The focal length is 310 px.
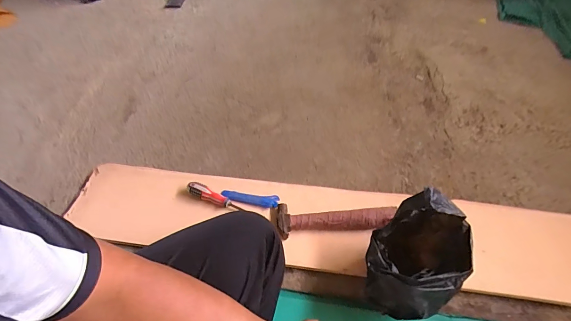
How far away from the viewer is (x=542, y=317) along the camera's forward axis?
0.569 m

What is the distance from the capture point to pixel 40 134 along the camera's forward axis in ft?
2.733

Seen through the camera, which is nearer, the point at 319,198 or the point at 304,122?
the point at 319,198

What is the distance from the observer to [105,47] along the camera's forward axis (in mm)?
1111

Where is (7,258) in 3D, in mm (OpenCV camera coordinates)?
(-222, 78, 249)

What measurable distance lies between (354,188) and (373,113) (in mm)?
230

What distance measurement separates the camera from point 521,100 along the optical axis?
2.904 ft

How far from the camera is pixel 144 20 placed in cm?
111.9

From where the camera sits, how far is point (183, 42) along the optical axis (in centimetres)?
113.1

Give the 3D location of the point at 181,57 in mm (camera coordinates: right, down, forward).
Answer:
(-353, -350, 1058)

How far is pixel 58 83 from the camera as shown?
0.934 meters

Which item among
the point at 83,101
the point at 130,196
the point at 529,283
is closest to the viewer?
the point at 529,283

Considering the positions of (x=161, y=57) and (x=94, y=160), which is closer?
(x=94, y=160)

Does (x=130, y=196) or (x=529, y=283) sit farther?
(x=130, y=196)

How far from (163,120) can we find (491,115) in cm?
90.2

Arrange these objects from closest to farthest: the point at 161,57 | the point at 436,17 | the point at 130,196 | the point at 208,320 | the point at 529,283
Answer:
the point at 208,320
the point at 529,283
the point at 130,196
the point at 161,57
the point at 436,17

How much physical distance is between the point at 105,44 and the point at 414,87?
3.520 feet

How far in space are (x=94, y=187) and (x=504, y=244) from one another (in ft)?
2.947

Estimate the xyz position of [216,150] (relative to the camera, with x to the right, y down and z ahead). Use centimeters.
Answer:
(-17.4, -2.4, 78.6)

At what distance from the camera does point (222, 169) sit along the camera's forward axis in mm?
772

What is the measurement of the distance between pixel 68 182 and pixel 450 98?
1.030 m

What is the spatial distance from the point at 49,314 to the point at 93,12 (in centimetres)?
120.6

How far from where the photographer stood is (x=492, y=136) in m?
0.825
